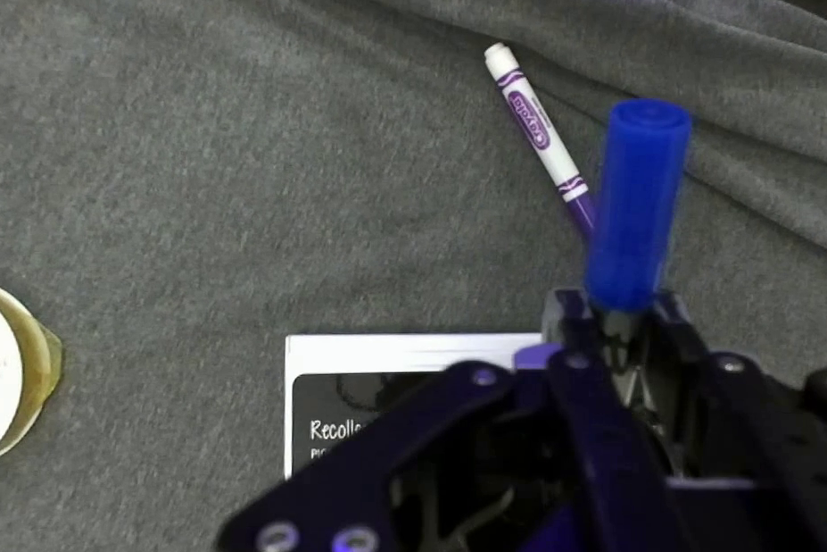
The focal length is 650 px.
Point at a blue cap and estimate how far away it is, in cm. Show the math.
Position in the image: (651, 122)
Edges: (618, 310), (655, 100)
Size in pixels = √((655 − 618)² + (310 − 100)²) = 213 px
True size ≈ 5.1 cm
Distance = focal length × true size ÷ size in pixels = 650 × 5.1 ÷ 213 = 15.6 cm
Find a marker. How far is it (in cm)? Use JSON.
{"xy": [544, 140], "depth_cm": 35.4}
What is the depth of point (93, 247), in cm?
34.0
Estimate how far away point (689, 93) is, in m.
0.362
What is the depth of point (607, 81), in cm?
35.7
